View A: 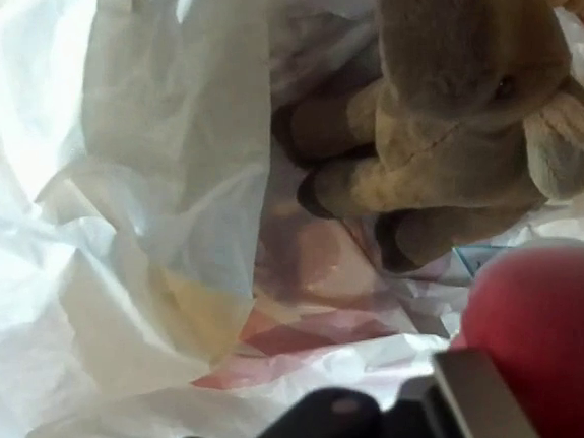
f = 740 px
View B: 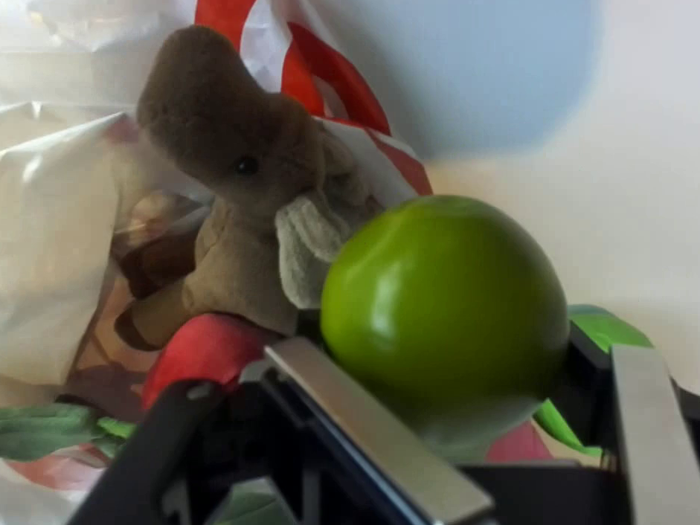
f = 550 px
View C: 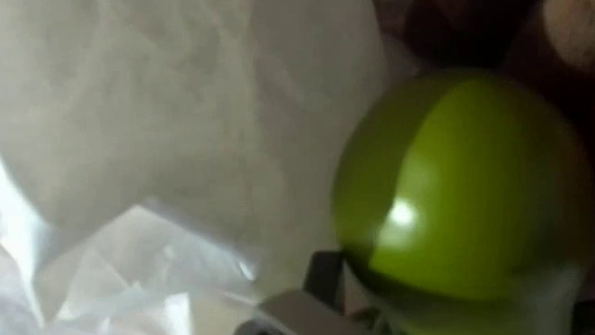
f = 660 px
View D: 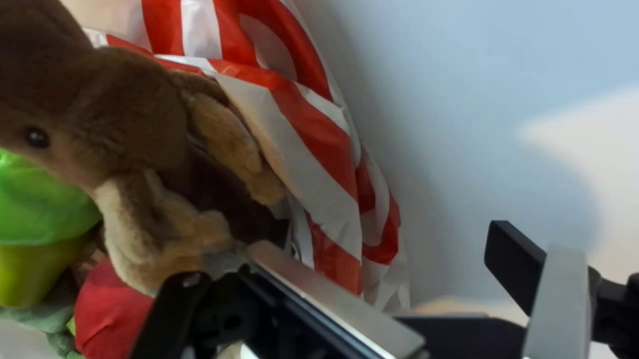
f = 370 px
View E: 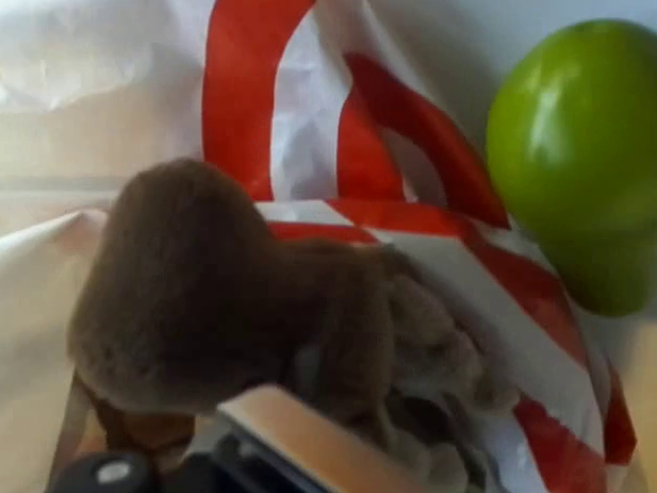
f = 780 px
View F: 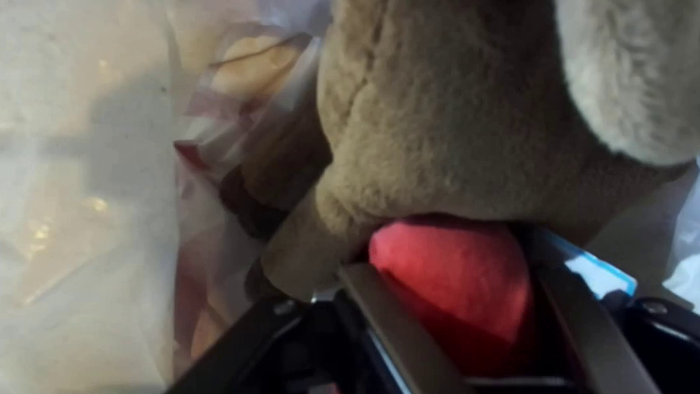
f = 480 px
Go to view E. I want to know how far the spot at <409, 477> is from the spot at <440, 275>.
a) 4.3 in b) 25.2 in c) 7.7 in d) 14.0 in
a
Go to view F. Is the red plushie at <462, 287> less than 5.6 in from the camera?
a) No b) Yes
b
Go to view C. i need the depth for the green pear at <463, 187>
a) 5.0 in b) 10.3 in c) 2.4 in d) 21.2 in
a
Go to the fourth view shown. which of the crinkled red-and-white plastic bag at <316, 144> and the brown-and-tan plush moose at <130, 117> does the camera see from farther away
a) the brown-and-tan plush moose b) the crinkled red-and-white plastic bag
b
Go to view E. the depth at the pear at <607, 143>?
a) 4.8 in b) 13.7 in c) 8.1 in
c
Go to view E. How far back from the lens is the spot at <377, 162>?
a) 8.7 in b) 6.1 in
a
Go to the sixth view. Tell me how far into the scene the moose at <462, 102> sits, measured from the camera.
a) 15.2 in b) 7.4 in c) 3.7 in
c
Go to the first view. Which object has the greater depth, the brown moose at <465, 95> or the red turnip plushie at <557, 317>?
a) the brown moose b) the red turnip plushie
a
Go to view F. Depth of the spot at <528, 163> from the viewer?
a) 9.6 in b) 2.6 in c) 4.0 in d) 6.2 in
c
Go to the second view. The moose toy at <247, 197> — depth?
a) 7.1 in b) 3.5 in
a
